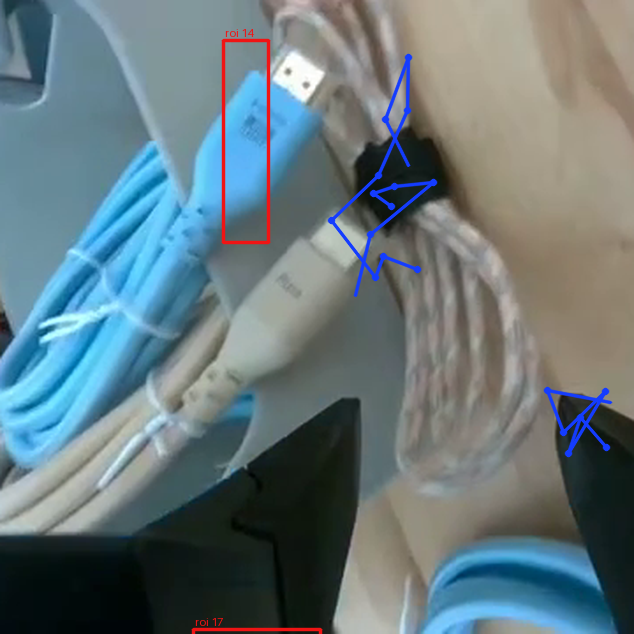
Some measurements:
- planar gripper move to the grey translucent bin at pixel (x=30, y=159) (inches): 7 to the left / 1 up
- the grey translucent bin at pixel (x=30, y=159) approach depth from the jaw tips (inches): 6
